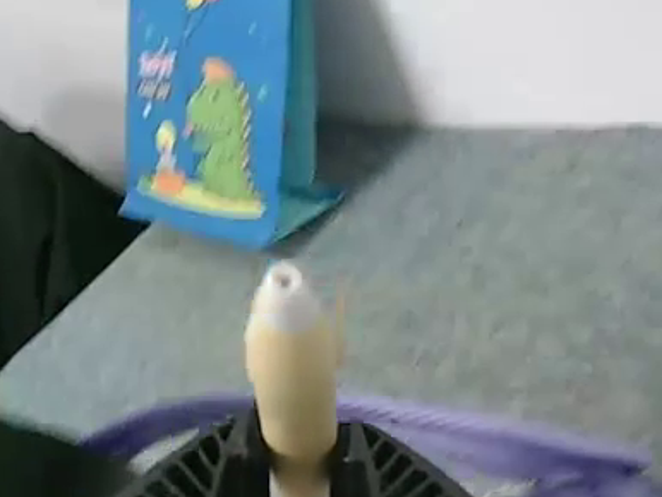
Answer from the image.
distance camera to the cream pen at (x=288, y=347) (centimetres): 10.0
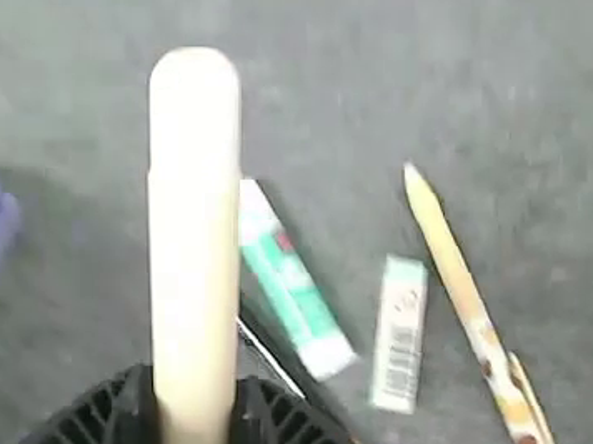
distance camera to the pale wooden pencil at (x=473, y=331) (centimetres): 30.9
